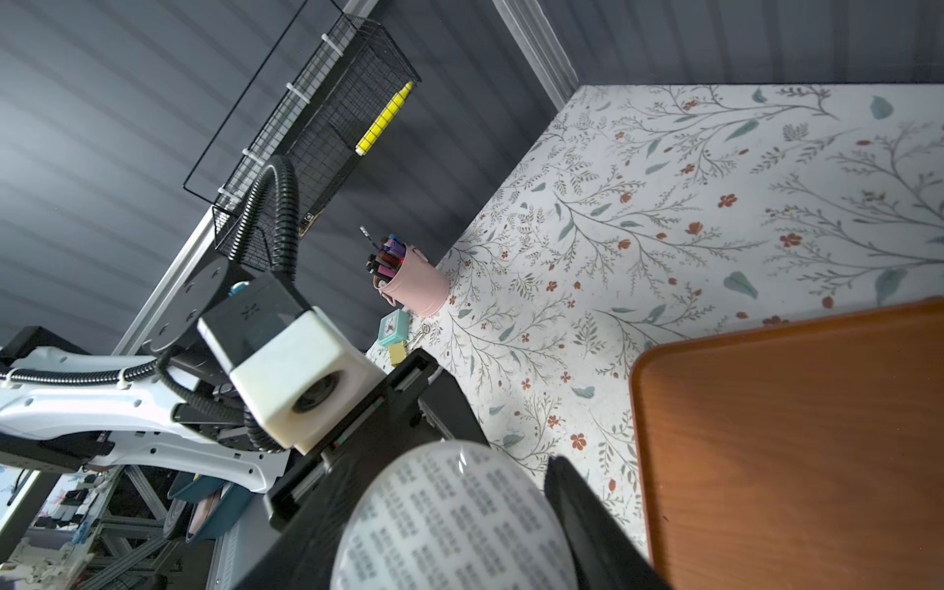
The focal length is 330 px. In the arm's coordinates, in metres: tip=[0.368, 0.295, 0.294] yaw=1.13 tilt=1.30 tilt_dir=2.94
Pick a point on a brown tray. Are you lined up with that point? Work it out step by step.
Brown tray: at (791, 419)
Spot straight below the gripper: (696, 569)
Offset right in the image ~ 0.100 m
Offset up in the image ~ 0.077 m
Image right, in the arm's axes = (cos(yaw), sin(yaw)) = (cos(1.13), sin(1.13)) = (0.427, 0.904)
Image up, in the arm's axes = (-sin(yaw), cos(yaw)) = (-0.904, 0.427)
Move = offset right * image right + offset up * image up = 0.100 * (0.427, 0.904) + 0.077 * (-0.904, 0.427) = (-0.027, 0.123) m
Goal = tip + move = (0.368, 0.295) + (-0.027, 0.123) = (0.341, 0.418) m
Length of the move = sqrt((-0.027)**2 + 0.123**2) = 0.126 m
Lined up (within 0.02 m)? 0.126 >= 0.02, so no
